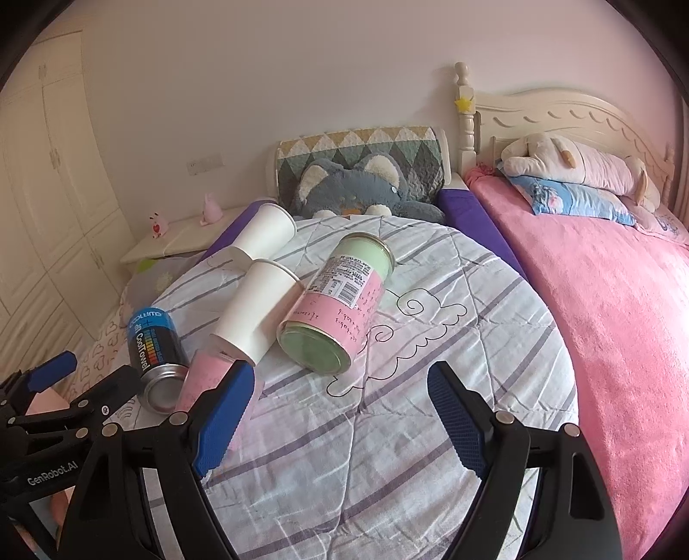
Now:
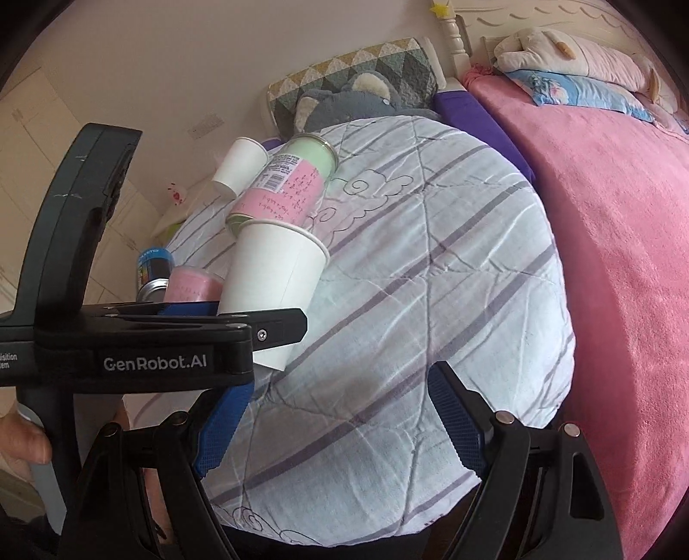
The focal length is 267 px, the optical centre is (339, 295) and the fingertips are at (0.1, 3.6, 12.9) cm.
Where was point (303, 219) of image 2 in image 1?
[363, 336]
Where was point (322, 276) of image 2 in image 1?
[392, 408]
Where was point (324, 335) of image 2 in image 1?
[406, 472]
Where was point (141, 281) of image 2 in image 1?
[146, 357]
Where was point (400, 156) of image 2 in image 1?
[449, 279]
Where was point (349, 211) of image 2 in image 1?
[408, 335]
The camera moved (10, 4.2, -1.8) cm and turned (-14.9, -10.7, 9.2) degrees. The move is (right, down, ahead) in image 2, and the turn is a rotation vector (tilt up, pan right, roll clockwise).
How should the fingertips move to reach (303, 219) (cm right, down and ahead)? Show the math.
Match in image 1: (363, 336)
Lens distortion: small
With the camera's turn undone = (363, 336) rotated by (14.9, 10.7, -9.2) degrees = (415, 258)
Disparity in x = 415 − 303 = 112 px
Pixels from centre = 415 − 339 = 76 px
Depth = (focal length × move right − pixels from centre × move ahead) / disparity = (267 × 10 − 76 × (-1.8)) / 112 = (2670 − (-136.8)) / 112 = 2806.8 / 112 = 25.1 cm
Right of the camera ≈ -3.5 cm
Down from the camera ≈ -7.4 cm
Offset = (right, down, depth) − fingertips = (-3.5, -7.4, 25.1) − (0.1, 3.6, 12.9) = (-3.6, -11.0, 12.2) cm
If I closed now, would that point be between the fingertips? no
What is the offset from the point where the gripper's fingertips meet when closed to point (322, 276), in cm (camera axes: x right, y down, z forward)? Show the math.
Match in image 1: (392, 408)
Lens distortion: small
With the camera's turn undone = (392, 408) rotated by (14.9, 10.7, -9.2) degrees = (453, 324)
Disparity in x = 453 − 322 = 131 px
Pixels from centre = 453 − 339 = 114 px
Depth = (focal length × move right − pixels from centre × move ahead) / disparity = (267 × 10 − 114 × (-1.8)) / 131 = (2670 − (-205.2)) / 131 = 2875.2 / 131 = 21.9 cm
Right of the camera = (x − centre x) × depth / focal length = (322 − 339) × 21.9 / 267 = -1.4 cm
Down from the camera = (y − centre y) × depth / focal length = (276 − 295) × 21.9 / 267 = -1.6 cm
Offset = (right, down, depth) − fingertips = (-1.4, -1.6, 21.9) − (0.1, 3.6, 12.9) = (-1.5, -5.2, 9.0) cm
If I closed now, would that point be between the fingertips? no
